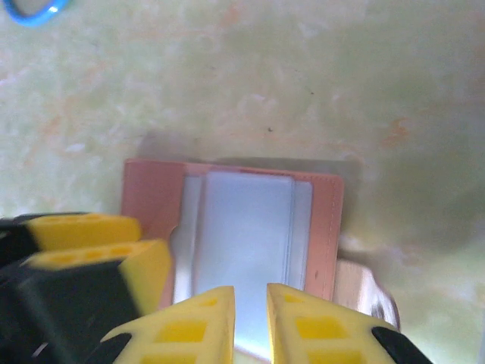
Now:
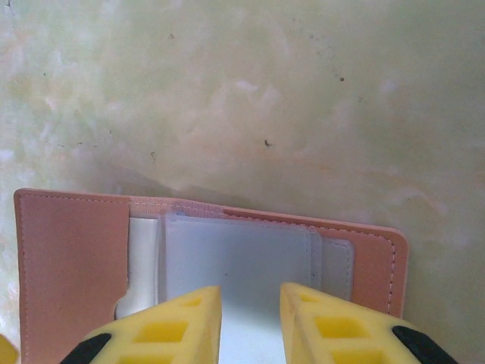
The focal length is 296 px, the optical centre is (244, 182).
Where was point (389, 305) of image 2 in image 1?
[337, 218]
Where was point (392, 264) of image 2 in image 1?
[339, 193]
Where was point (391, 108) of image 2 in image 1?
[337, 108]
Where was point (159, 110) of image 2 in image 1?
[202, 112]
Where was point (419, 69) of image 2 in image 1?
[350, 88]
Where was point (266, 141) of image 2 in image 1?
[269, 128]
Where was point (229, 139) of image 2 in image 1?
[247, 129]
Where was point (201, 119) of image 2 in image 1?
[230, 117]
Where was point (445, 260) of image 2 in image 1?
[366, 189]
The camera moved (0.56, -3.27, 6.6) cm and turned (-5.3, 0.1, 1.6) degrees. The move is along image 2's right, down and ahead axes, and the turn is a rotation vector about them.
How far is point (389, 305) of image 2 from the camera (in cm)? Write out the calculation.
Match in image 1: (337, 218)
Lens distortion: small
Without the rotation = (337, 218) rotated by (5.3, -0.1, -1.6) degrees = (336, 188)
Shift in y = 188 - 305 = -117 px
Pixels from centre = 188 - 182 = 6 px
Depth = (focal length * move down - pixels from centre * move ahead) / shift = (296 * (-3.27) - 6 * 6.6) / (-117) = (-967.92 - 39.6) / (-117) = -1007.52 / (-117) = 8.6 cm
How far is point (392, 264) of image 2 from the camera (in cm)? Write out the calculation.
Match in image 1: (339, 193)
Lens distortion: small
Without the rotation = (339, 193) rotated by (5.3, -0.1, -1.6) degrees = (338, 163)
Shift in y = 163 - 264 = -101 px
Pixels from centre = 163 - 182 = -19 px
Depth = (focal length * move down - pixels from centre * move ahead) / shift = (296 * (-3.27) - (-19) * 6.6) / (-101) = (-967.92 - (-125.4)) / (-101) = -842.52 / (-101) = 8.3 cm
